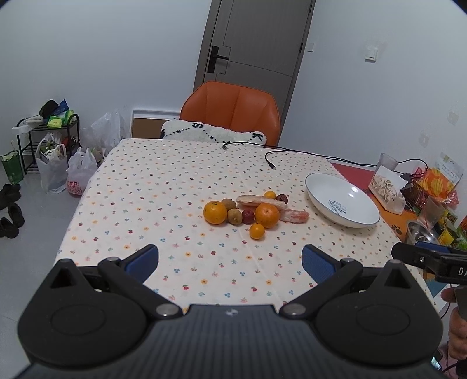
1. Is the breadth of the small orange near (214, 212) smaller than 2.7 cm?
nope
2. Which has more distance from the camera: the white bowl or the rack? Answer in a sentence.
Between the white bowl and the rack, the one that lies farther from the camera is the rack.
